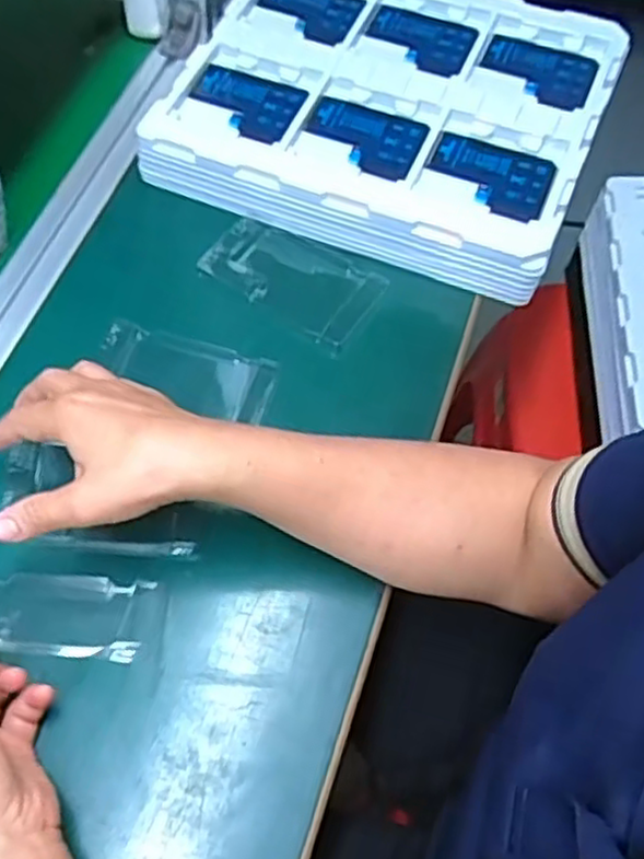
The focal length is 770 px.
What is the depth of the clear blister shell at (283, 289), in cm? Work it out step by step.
Opposite edges: (220, 235), (367, 317)
Actual span: about 12.6 cm
Span in the image = sqrt((367 - 220)^2 + (317 - 235)^2) = 168 px
Depth = focal length * actual span / span in the image = 770 * 12.6 / 168 = 57.8 cm
